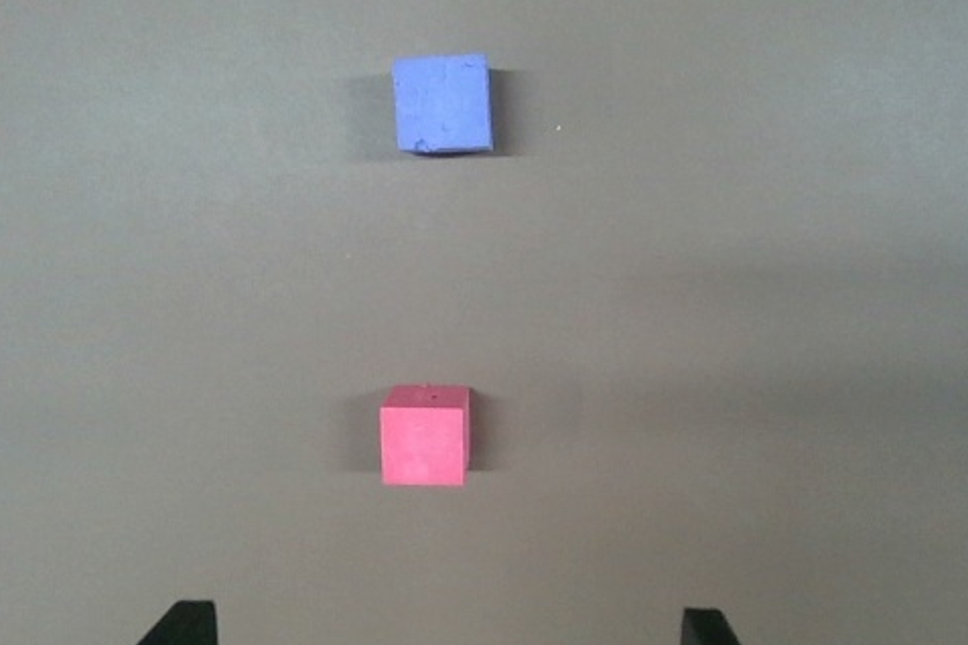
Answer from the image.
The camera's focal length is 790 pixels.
> Find the depth of the foam block at (441, 92). Measure in m.
Approximately 0.511 m.
> How much is the width of the foam block at (441, 92), in m?
About 0.061 m.
